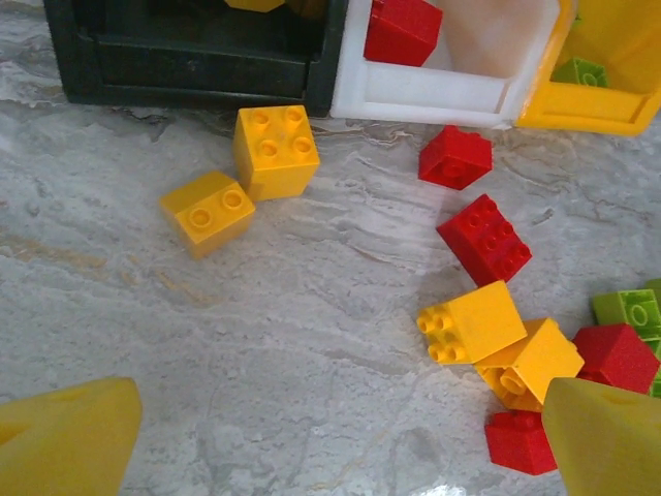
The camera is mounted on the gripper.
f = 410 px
- Suppose the image is cut in two down the middle and only the left piece is saved. Is the yellow brick at x=467, y=328 in the saved piece?
A) yes
B) no
- B)
- Suppose the lime green lego at x=579, y=71 was accidentally set down in the yellow-orange lego at x=276, y=155's spot. To return it, should it go right or left in this view?
A) right
B) left
- A)
- Which way would a fan aimed from the yellow-orange lego at x=276, y=155 at the yellow brick at x=467, y=328 push the air, left or right as seen by the camera?
A) left
B) right
- B)
